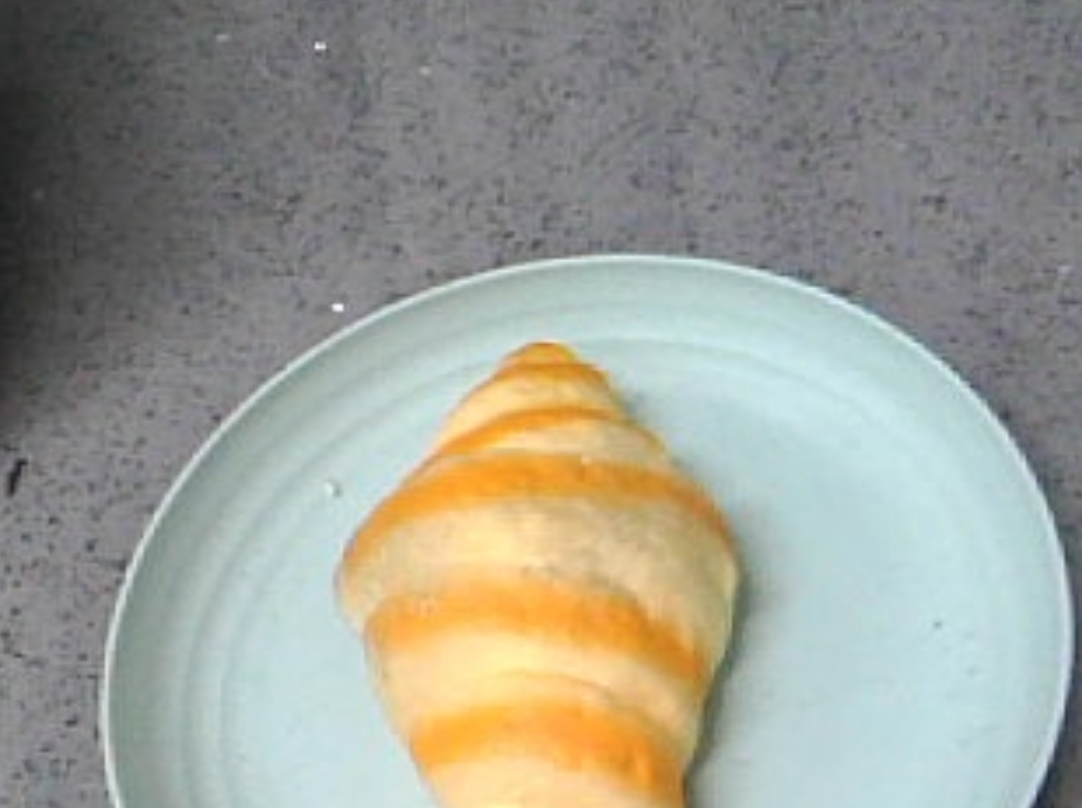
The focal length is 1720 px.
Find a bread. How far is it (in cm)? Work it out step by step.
Location: (537, 592)
Edges: (422, 770), (719, 515)
Size in the image = √((719 − 422)² + (770 − 515)²) = 391 px
Real size ≈ 8.0 cm
Distance from the camera = focal length × real size / size in the image = 1720 × 8.0 / 391 = 35.2 cm
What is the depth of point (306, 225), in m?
0.477
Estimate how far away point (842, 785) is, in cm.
34.8
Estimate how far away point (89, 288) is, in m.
0.476
